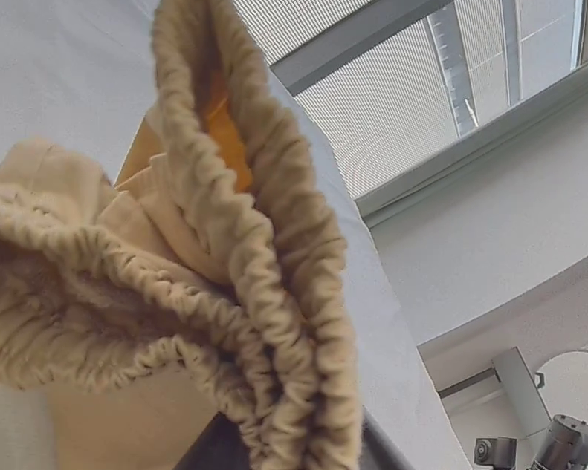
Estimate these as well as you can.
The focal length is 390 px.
Say the depth of the point at (369, 163). Tell me briefly.
Answer:
Approximately 2.03 metres.
Depth reading at the point at (66, 123)? Tell me briefly.
Answer:
I'd estimate 0.26 metres.
Is the point at (382, 260) more than 3.5 metres from where the picture was taken?
Answer:
No.
